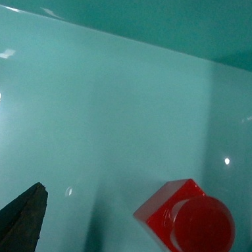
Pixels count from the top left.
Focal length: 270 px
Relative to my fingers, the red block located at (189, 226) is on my right.
